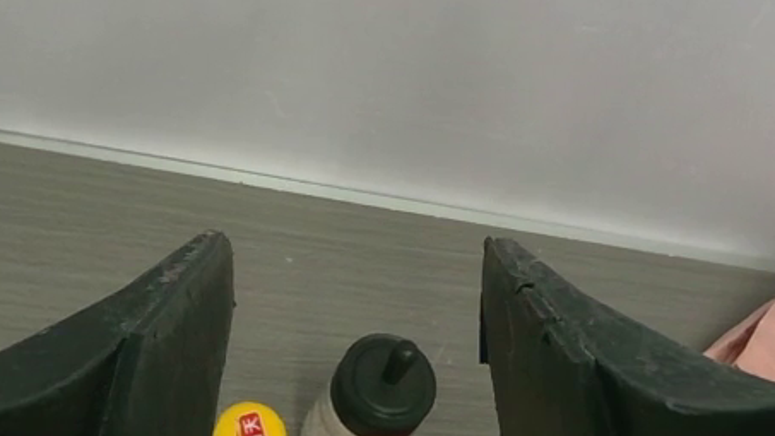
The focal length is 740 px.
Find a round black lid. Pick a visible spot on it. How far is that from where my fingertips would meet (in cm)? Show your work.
Where the fingertips would meet: at (355, 250), depth ≈ 14.9 cm
Round black lid: at (385, 387), depth ≈ 43.9 cm
Forward = object depth - fingertip depth = 43.9 - 14.9 = 29.0 cm
Right of the fingertips ≈ 1.3 cm
Down from the fingertips ≈ 11.6 cm
Total distance = √(forward² + right² + down²) = √(29.0² + 1.3² + 11.6²) = 31.3 cm
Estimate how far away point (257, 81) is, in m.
0.597
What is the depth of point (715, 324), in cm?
70.0
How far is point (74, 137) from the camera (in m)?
0.633
